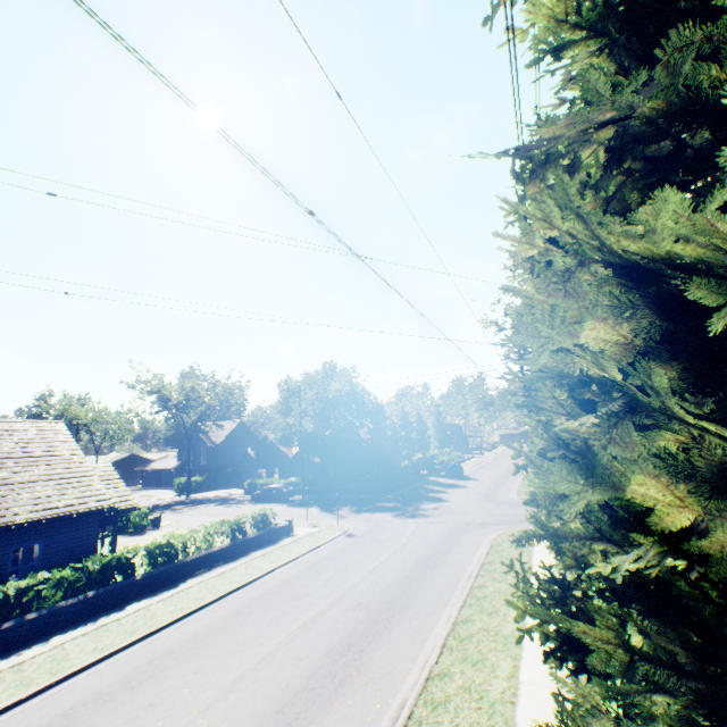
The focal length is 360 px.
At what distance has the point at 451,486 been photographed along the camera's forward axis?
39.7m

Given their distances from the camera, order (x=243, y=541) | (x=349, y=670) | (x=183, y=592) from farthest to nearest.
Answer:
(x=243, y=541) → (x=183, y=592) → (x=349, y=670)

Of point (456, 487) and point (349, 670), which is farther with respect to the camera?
point (456, 487)

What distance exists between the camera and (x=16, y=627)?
11.4m

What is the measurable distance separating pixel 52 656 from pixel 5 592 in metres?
3.02

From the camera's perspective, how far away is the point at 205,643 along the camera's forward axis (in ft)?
35.5

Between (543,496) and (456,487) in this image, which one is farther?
(456,487)

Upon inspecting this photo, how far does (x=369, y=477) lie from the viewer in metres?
39.4

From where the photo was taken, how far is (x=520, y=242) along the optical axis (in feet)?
6.45

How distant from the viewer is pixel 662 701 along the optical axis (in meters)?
2.52

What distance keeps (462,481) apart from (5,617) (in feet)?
132

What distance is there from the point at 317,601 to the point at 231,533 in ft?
29.0

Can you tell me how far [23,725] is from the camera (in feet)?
26.2

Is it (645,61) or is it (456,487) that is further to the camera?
(456,487)

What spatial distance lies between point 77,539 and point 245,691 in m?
12.0

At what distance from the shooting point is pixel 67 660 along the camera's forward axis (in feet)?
33.6

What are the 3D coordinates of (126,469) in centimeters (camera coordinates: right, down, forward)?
(-5143, 2306, 7894)

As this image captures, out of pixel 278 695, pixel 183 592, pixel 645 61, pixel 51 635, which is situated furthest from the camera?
pixel 183 592

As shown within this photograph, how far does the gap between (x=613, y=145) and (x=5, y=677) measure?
16.4 meters

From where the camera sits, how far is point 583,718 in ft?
5.33

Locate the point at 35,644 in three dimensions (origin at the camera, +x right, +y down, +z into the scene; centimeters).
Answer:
(-1020, 875, 1131)

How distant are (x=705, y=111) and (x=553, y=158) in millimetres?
1202

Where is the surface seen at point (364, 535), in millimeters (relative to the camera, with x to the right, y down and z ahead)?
(34, 10356, 21875)
